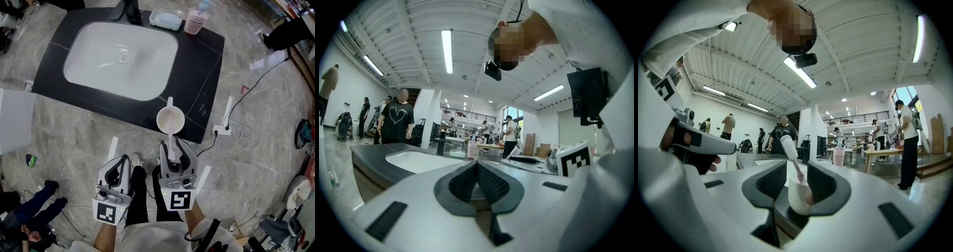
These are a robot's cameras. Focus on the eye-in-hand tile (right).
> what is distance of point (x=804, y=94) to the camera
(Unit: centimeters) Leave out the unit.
282.1
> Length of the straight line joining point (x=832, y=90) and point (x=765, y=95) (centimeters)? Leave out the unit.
268.8
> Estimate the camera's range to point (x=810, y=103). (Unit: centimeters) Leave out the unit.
300.8
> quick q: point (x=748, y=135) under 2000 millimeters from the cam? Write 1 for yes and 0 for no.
0
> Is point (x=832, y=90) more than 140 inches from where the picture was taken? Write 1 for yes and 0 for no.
0
